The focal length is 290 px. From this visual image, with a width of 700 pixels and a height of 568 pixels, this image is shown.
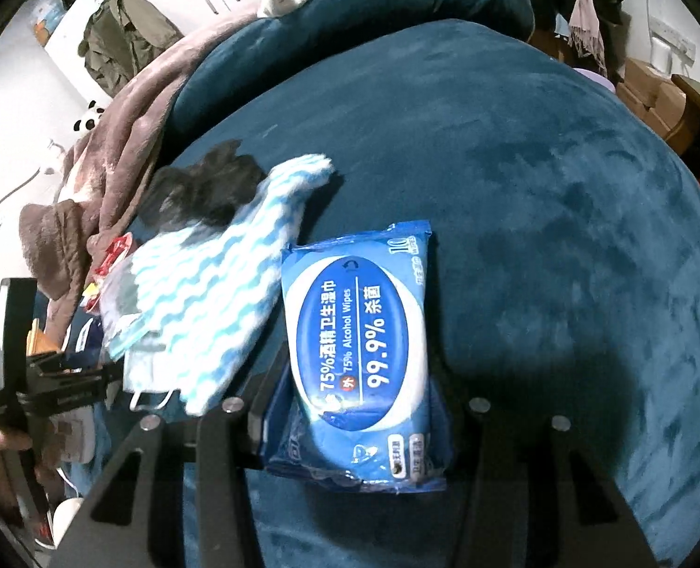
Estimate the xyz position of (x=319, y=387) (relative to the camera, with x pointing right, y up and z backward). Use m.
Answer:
(-0.010, -0.033, -0.087)

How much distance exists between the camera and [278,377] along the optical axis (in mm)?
88

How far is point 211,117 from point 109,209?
30.7 centimetres

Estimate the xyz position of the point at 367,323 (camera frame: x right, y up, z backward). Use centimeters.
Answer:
(0.6, -1.3, -9.7)

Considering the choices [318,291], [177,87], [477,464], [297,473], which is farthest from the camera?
[177,87]

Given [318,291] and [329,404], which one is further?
[318,291]

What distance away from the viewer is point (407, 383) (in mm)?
84

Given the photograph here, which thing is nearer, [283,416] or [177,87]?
[283,416]

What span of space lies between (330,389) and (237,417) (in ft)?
0.100

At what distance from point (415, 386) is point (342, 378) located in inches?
0.91

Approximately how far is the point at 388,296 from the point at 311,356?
0.034 meters

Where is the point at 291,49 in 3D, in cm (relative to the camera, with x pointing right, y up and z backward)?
(-10.5, 41.7, -37.6)

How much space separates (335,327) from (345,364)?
14 millimetres

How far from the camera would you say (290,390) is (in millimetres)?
91

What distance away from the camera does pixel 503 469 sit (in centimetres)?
4.8

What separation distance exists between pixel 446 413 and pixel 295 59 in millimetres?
559

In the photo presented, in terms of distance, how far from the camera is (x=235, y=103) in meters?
0.452

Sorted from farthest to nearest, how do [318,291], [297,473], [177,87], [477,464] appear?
[177,87], [318,291], [297,473], [477,464]

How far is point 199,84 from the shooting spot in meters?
0.409

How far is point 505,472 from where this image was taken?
0.047m

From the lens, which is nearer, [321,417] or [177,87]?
[321,417]

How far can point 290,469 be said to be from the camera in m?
0.079

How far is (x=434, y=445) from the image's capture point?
0.075 metres
